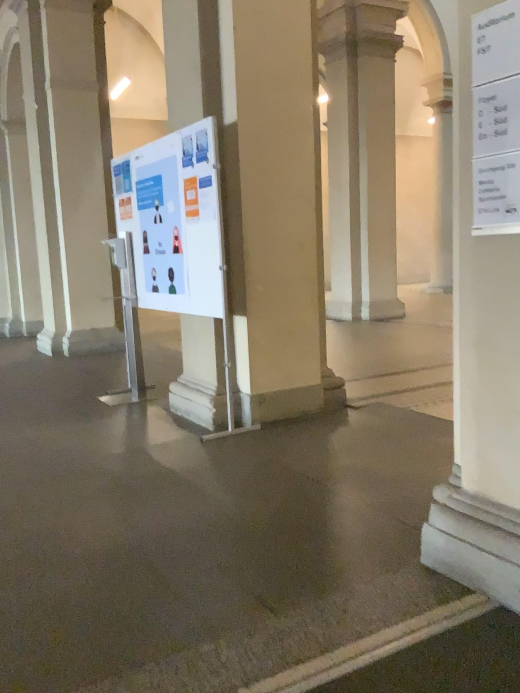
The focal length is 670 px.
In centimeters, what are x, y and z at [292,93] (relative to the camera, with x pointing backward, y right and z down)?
(-424, 21, -162)

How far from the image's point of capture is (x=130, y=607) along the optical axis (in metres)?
2.20

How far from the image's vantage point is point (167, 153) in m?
4.64

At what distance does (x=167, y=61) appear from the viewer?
14.5 ft

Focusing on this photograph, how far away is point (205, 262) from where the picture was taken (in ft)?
14.2

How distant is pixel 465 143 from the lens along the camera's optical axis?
2.14m

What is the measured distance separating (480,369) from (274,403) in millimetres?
2302

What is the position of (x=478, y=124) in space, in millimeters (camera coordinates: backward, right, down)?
(-2102, 690, -702)

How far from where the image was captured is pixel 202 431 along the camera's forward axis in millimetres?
4353

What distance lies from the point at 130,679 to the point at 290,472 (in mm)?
1737

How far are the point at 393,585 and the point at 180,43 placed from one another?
3572mm

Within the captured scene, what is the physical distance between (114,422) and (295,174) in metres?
2.10

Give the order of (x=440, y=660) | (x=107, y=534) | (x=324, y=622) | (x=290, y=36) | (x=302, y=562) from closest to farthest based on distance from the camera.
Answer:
(x=440, y=660)
(x=324, y=622)
(x=302, y=562)
(x=107, y=534)
(x=290, y=36)

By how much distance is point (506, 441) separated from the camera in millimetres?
2146

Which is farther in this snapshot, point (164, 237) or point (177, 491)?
point (164, 237)

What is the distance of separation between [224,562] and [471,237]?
4.76ft

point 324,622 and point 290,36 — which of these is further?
point 290,36

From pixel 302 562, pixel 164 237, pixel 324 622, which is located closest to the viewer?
pixel 324 622

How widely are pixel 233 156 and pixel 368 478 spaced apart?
7.10 feet

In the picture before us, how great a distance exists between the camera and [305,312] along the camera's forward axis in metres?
4.48

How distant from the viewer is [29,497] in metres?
3.24

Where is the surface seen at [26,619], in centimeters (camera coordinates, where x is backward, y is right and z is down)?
(-215, -74, 87)

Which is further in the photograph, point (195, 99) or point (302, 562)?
point (195, 99)
